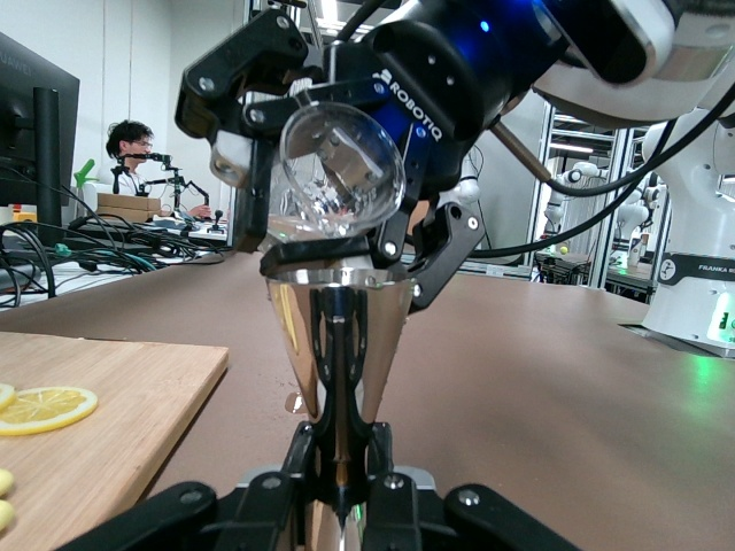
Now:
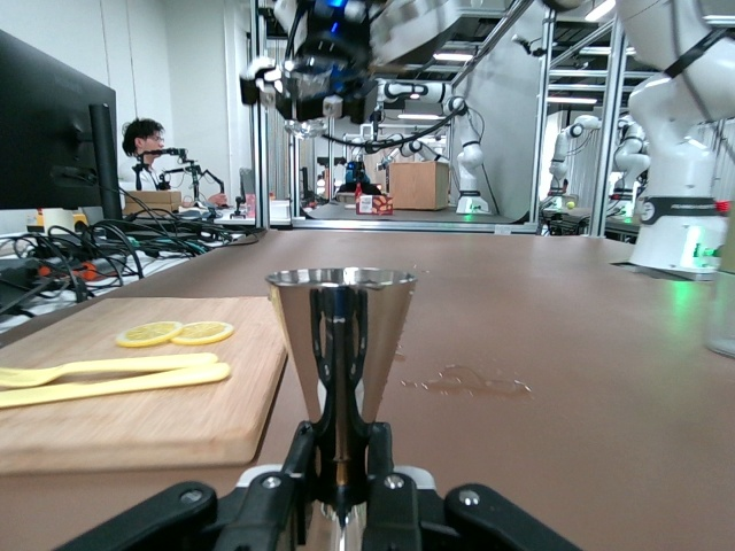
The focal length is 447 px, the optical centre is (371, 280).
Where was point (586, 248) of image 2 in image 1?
[587, 301]
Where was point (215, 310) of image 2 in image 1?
[99, 362]
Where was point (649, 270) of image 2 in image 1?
[665, 337]
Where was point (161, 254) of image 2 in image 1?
[99, 267]
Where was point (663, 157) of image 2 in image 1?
[690, 210]
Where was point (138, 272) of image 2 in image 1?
[48, 290]
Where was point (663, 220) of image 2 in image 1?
[686, 282]
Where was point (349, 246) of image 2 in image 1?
hidden
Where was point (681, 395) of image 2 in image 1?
out of view
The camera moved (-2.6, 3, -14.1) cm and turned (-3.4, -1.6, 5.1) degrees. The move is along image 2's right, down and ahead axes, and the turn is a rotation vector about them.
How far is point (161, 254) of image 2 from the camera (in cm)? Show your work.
In image 1: (99, 267)
Lens distortion: small
Corrected for the turn = (99, 267) rotated by (3.4, 1.6, -5.1) degrees = (114, 264)
Parallax in x = 114 - 161 = -47 px
Pixels from centre = 114 - 371 = -257 px
Depth = (focal length * move right - pixels from centre * move ahead) / parallax = (447 * (-2.6) - (-257) * (-14.1)) / (-47) = (-1162.2 - 3623.7) / (-47) = -4785.9 / (-47) = 101.8 cm
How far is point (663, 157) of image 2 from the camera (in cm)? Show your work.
In image 1: (690, 210)
Lens distortion: small
Corrected for the turn = (690, 210) rotated by (3.4, 1.6, -5.1) degrees = (705, 151)
Parallax in x = 705 - 663 = 42 px
Pixels from centre = 705 - 371 = 334 px
Depth = (focal length * move right - pixels from centre * move ahead) / parallax = (447 * (-2.6) - 334 * (-14.1)) / 42 = (-1162.2 - (-4709.4)) / 42 = 3547.2 / 42 = 84.5 cm
